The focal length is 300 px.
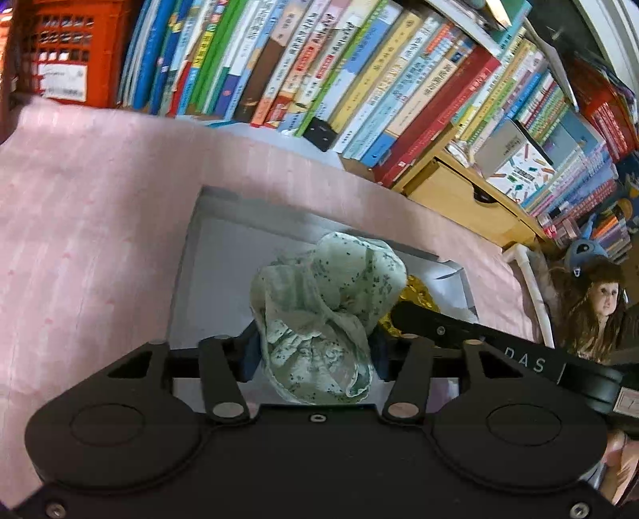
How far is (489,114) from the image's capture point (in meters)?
0.35

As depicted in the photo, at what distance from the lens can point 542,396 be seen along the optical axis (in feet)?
0.17

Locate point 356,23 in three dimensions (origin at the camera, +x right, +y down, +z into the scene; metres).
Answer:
(0.038, -0.227, 0.232)

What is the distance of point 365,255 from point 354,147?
27.9 cm

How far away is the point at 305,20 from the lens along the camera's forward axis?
0.732ft

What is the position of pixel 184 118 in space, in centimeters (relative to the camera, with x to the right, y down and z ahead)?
(-14.3, -14.3, 27.6)

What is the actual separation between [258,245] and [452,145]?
11.11 inches

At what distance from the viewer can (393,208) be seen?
0.36 metres

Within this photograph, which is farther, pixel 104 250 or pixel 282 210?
pixel 282 210

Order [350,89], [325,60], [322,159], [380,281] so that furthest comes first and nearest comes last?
[322,159] → [350,89] → [325,60] → [380,281]

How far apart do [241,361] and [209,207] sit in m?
0.15

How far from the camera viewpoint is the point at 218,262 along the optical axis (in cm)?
20.8

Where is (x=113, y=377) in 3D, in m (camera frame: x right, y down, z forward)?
(-0.059, 0.036, 0.065)

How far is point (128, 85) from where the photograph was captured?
0.22 m

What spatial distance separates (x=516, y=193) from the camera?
40.2 cm

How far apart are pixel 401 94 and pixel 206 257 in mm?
280

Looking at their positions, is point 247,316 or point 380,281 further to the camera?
point 247,316

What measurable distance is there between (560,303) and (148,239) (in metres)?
0.57

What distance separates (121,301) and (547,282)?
0.58 m

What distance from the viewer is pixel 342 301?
129mm

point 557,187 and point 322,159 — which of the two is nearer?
point 322,159

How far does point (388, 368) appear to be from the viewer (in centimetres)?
9.8

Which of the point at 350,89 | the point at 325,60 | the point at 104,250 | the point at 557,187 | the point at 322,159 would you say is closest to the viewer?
the point at 104,250
